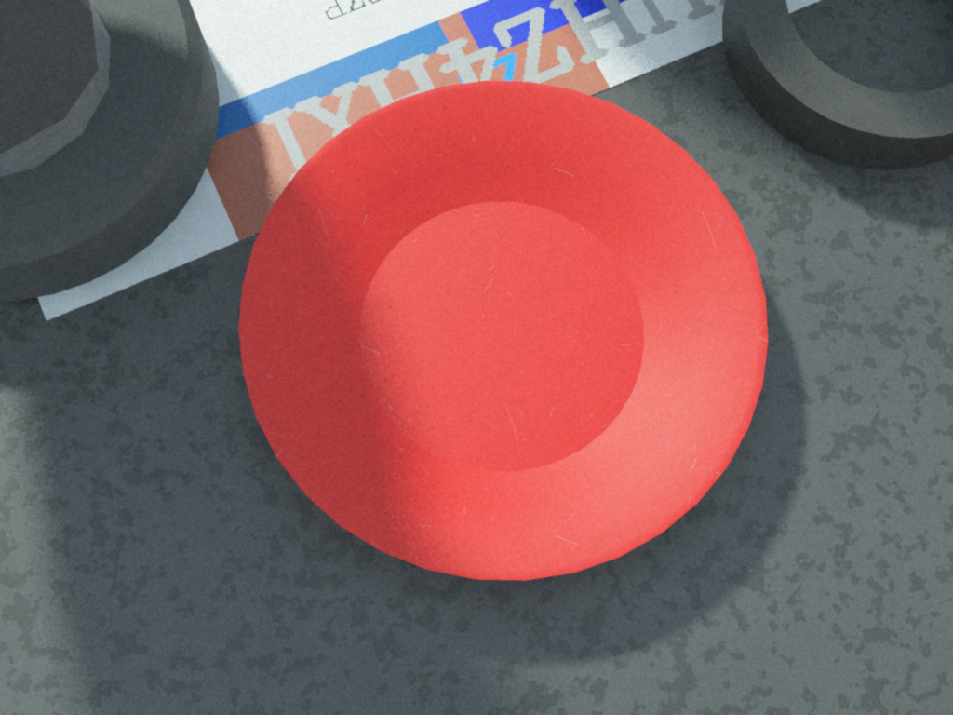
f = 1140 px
range to the plate @ x=503, y=330	39 centimeters
the spot at x=887, y=687 depth from viewpoint	36 centimeters
3D distance between the spot at x=775, y=298 and the plate @ x=503, y=330	10 centimeters
the spot at x=641, y=438 camera range	37 centimeters
the spot at x=590, y=358 z distance from camera	38 centimeters
estimated depth of the spot at x=601, y=288	39 centimeters
the spot at x=710, y=220 z distance from camera	38 centimeters
